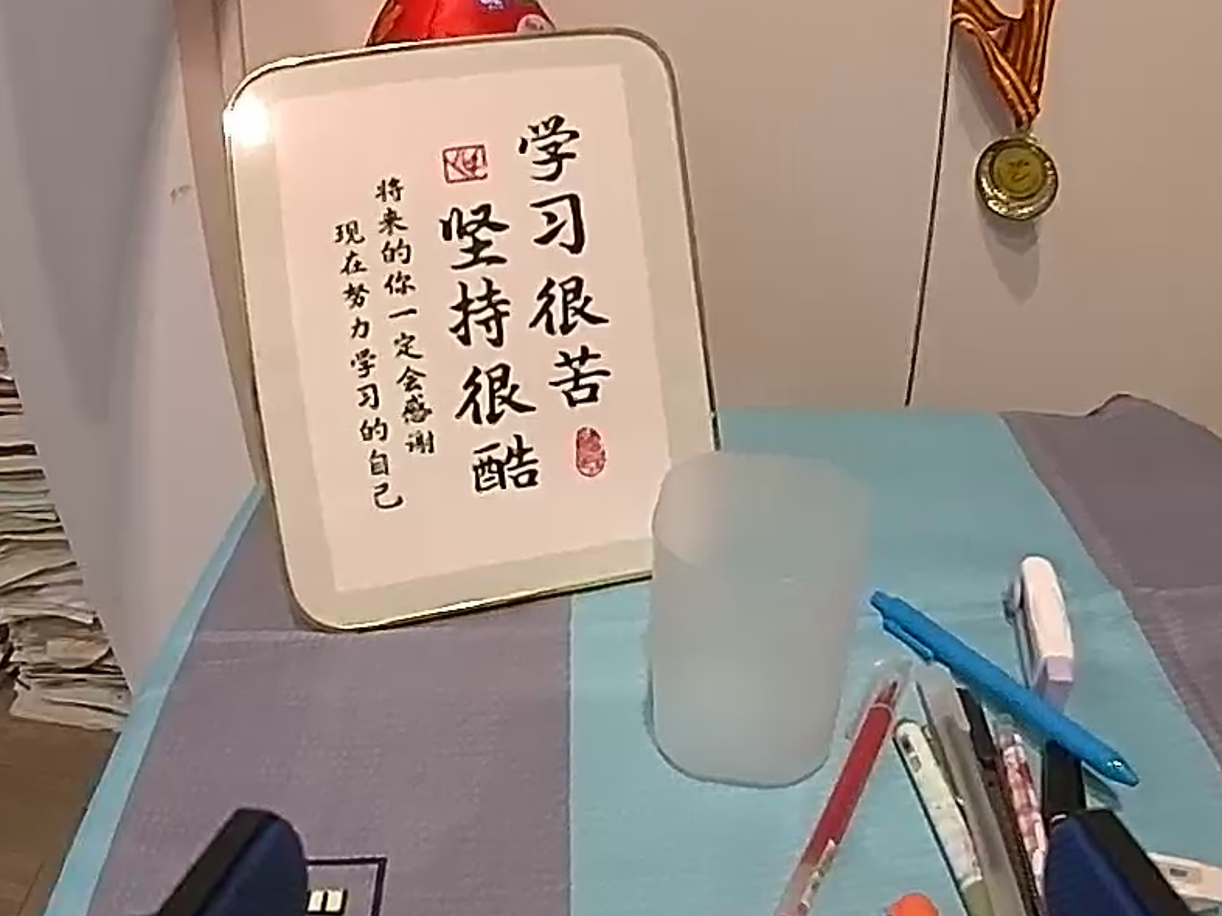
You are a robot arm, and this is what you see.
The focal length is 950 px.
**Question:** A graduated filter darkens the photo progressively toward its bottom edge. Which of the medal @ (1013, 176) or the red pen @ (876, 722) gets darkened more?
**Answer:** the red pen

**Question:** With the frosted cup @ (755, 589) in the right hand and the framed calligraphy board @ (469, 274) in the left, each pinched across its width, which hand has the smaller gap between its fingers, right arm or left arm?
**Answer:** right arm

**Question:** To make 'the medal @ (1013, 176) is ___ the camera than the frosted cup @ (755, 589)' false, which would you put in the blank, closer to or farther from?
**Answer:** closer to

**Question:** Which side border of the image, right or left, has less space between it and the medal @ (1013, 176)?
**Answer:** right

